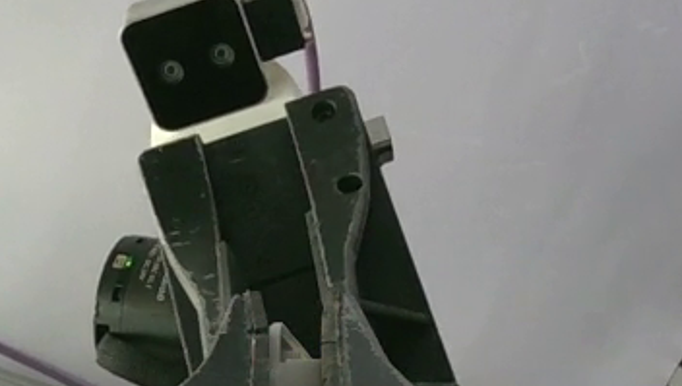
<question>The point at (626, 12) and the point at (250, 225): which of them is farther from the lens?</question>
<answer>The point at (626, 12).</answer>
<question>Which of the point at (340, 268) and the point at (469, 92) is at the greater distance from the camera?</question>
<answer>The point at (469, 92).</answer>
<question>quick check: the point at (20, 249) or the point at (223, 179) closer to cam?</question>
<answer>The point at (223, 179).</answer>
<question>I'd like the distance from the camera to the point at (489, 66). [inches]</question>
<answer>26.8 inches.</answer>
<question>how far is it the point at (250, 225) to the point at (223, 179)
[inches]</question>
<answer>0.7 inches.</answer>
